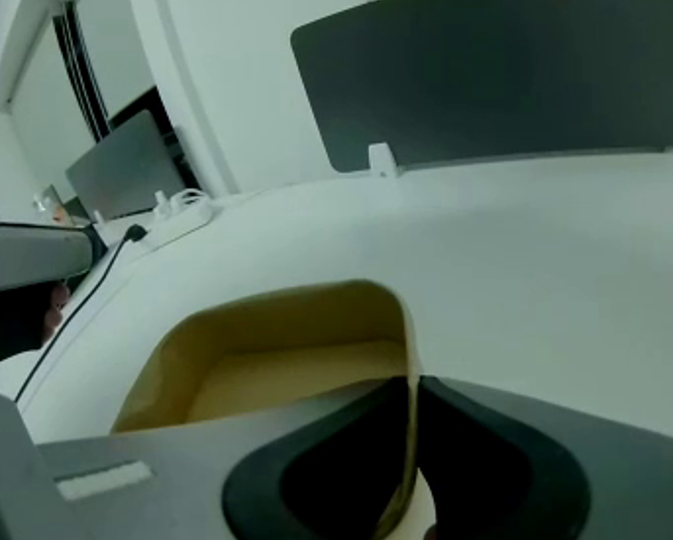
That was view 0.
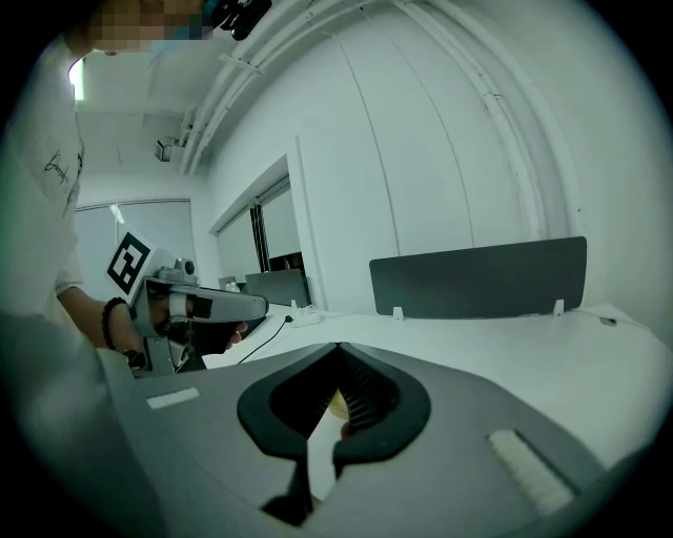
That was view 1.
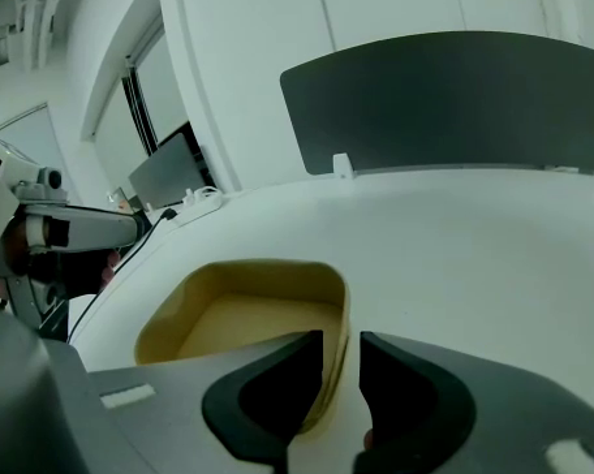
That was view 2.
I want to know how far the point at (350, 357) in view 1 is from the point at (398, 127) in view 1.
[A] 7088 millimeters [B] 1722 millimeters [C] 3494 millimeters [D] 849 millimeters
D

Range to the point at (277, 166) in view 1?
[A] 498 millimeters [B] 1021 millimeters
B

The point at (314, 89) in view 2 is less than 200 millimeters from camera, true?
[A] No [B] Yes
A

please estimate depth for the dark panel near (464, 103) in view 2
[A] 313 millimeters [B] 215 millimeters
B

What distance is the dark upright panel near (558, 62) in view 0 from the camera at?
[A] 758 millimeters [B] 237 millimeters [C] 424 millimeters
B

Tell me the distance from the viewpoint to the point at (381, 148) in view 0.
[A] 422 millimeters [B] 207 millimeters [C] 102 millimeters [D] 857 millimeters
A

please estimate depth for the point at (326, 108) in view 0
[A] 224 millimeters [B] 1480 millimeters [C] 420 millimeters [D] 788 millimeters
C

